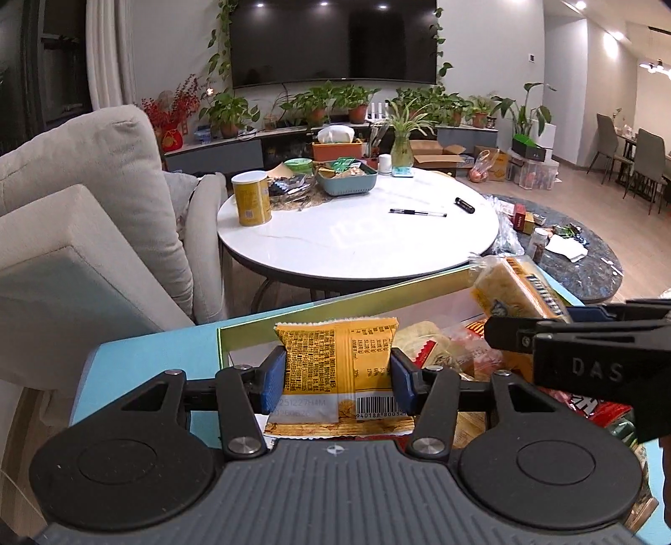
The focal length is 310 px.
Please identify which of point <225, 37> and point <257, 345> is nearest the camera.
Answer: Point <257, 345>.
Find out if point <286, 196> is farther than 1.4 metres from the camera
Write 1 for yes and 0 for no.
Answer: 0
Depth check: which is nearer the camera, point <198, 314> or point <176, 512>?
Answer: Point <176, 512>.
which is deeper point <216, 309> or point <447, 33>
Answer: Point <447, 33>.
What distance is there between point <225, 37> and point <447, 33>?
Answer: 1.744 metres.
